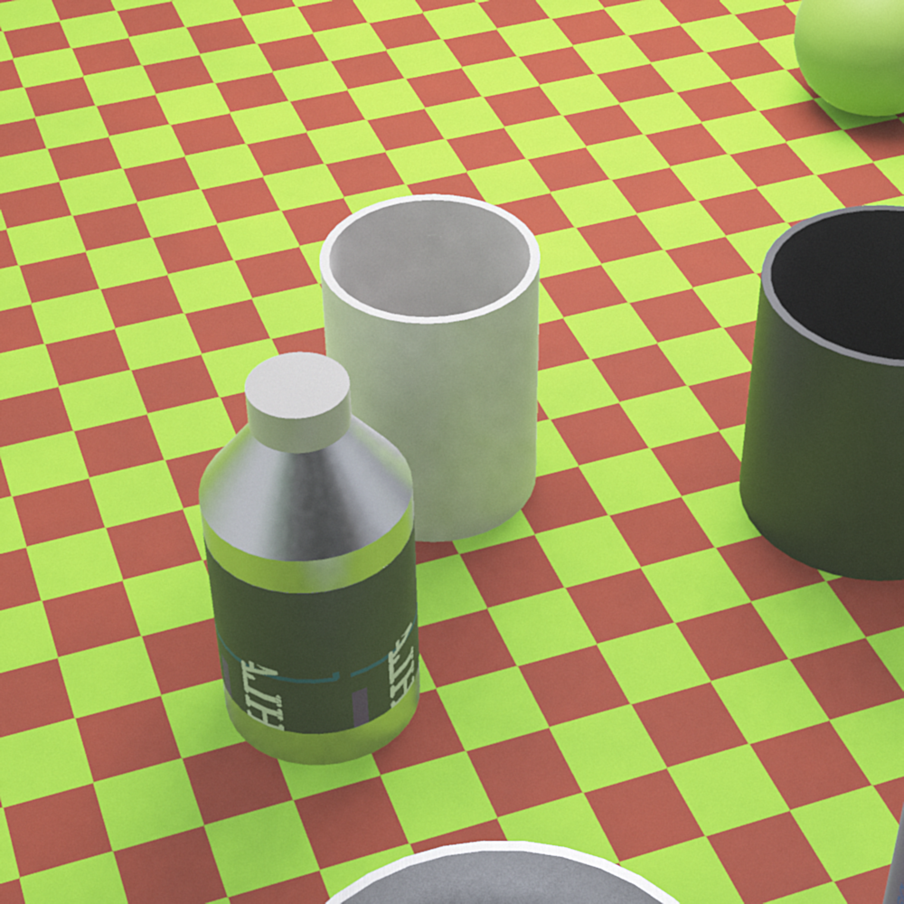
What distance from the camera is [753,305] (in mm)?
815

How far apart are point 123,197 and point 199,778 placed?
33.4cm

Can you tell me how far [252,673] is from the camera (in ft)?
2.022

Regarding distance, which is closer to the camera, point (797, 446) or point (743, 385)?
point (797, 446)

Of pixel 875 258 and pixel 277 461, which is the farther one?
pixel 875 258

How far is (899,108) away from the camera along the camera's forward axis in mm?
899

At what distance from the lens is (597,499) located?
72.9 centimetres

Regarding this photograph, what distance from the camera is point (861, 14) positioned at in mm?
875

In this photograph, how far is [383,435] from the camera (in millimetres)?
686

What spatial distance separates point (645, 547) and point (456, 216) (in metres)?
0.134

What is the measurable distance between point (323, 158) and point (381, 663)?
0.348 metres

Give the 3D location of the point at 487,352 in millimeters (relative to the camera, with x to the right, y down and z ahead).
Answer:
(12, -33, 664)

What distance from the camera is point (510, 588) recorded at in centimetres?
69.5

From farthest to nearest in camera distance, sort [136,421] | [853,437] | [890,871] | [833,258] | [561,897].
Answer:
[136,421] > [833,258] > [853,437] > [561,897] > [890,871]

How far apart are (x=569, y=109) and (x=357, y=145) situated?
3.99 inches

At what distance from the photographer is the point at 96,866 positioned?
1.994 feet

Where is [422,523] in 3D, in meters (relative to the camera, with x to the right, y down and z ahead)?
(-0.010, 0.025, 0.708)
